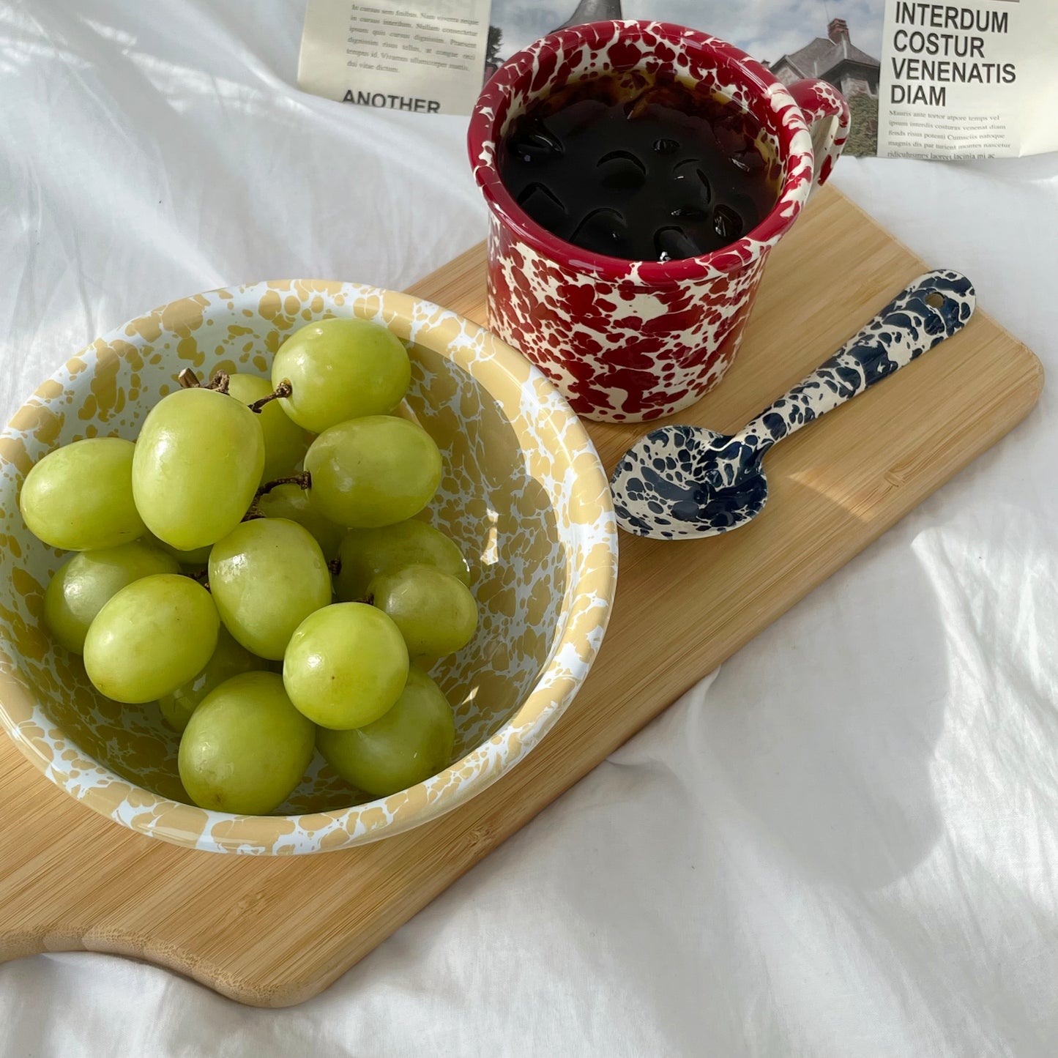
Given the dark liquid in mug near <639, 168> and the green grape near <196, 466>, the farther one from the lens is the dark liquid in mug.
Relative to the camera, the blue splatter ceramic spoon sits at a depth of 0.409 metres.
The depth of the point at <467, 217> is 0.496 metres.
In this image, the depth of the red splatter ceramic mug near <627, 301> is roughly 0.372 metres.
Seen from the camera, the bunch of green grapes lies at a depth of 0.326 metres.
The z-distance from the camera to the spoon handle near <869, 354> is 0.423 metres.
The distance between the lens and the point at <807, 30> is 0.536 metres.
